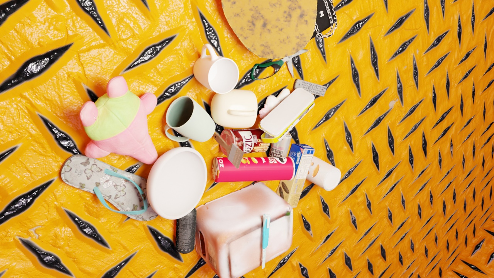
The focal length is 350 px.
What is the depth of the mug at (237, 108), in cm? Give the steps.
Edges: (210, 108), (257, 108)
Physical size: about 11.7 cm
Size in the image = 257 - 210 = 47 px
Depth = focal length * physical size / size in the image = 350 * 11.7 / 47 = 87.1 cm
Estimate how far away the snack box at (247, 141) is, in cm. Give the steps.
Edges: (227, 144), (269, 143)
Physical size: about 11.4 cm
Size in the image = sqrt((269 - 227)^2 + (144 - 143)^2) = 42 px
Depth = focal length * physical size / size in the image = 350 * 11.4 / 42 = 95.0 cm
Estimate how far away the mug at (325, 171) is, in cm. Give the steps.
Edges: (309, 167), (338, 183)
Physical size: about 11.0 cm
Size in the image = sqrt((338 - 309)^2 + (183 - 167)^2) = 33 px
Depth = focal length * physical size / size in the image = 350 * 11.0 / 33 = 116.7 cm
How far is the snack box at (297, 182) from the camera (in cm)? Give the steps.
Edges: (305, 144), (287, 202)
Physical size: about 19.5 cm
Size in the image = sqrt((305 - 287)^2 + (202 - 144)^2) = 61 px
Depth = focal length * physical size / size in the image = 350 * 19.5 / 61 = 111.9 cm
